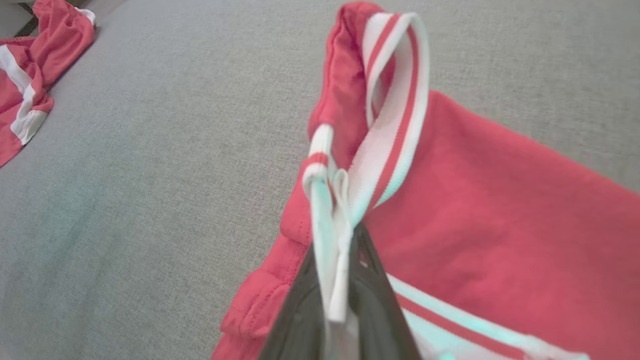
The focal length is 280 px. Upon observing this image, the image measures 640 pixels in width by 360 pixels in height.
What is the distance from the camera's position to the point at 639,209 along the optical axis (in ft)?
0.398

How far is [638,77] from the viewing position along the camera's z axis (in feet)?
0.518

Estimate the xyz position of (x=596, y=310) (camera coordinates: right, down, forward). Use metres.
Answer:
(0.129, 0.060, 0.115)

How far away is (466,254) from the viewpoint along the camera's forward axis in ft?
0.447

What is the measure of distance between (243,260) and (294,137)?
0.303 feet

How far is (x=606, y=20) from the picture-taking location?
0.621 ft

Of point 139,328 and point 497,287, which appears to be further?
point 139,328

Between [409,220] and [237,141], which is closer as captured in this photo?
[409,220]

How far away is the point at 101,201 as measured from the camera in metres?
0.250

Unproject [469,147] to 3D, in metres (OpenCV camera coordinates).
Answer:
(0.081, -0.018, 0.150)

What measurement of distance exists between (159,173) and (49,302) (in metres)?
0.139

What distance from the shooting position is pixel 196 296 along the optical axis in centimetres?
18.1

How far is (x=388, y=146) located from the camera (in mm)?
106

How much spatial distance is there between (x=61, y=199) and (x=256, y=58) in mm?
225

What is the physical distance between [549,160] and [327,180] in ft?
0.420

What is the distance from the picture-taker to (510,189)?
14.3 centimetres

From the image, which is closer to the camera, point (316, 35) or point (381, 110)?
point (381, 110)

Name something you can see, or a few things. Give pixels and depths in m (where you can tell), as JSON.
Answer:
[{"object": "red fabric", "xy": [516, 209], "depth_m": 0.140}, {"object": "band", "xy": [395, 110]}]
